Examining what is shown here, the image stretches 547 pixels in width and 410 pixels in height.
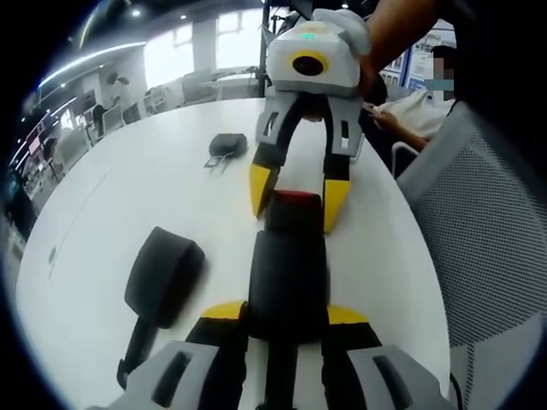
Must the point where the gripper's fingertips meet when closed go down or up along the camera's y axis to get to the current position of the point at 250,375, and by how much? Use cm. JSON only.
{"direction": "down", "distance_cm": 4.6}

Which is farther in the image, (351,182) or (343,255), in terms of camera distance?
(351,182)

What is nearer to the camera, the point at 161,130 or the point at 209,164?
the point at 209,164

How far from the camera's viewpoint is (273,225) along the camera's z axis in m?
0.145

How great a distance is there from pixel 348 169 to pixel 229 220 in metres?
0.123

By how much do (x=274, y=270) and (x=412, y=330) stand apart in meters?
0.133

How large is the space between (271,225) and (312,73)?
0.430 ft

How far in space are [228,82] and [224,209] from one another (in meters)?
2.295

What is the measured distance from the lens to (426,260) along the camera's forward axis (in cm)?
14.8

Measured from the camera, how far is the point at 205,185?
21.3 centimetres

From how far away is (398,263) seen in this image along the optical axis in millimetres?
148

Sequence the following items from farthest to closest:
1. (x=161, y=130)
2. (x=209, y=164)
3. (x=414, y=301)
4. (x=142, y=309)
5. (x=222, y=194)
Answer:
(x=161, y=130) > (x=209, y=164) > (x=222, y=194) > (x=414, y=301) > (x=142, y=309)

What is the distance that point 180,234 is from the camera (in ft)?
0.534

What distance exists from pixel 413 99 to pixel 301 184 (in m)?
0.960

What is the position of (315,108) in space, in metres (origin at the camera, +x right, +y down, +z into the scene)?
(0.038, -0.124, 0.169)

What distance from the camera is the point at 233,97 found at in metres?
2.066

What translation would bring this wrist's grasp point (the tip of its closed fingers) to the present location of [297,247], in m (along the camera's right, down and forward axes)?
(0.007, -0.041, 0.003)

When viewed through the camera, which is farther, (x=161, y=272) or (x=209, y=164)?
(x=209, y=164)

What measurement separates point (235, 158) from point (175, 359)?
25.8cm

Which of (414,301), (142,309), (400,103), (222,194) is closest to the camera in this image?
(142,309)

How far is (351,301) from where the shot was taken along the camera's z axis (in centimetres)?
12.6

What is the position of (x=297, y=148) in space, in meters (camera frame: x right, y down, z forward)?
(0.026, -0.120, 0.283)

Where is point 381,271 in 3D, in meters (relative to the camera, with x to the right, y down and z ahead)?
(0.092, 0.046, 0.143)

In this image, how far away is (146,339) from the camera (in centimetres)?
9.1

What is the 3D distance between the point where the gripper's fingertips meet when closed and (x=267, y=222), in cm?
6.7

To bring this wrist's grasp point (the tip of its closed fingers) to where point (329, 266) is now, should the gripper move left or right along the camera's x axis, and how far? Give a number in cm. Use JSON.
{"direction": "right", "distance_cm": 3.8}

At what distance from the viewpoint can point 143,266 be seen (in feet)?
0.356
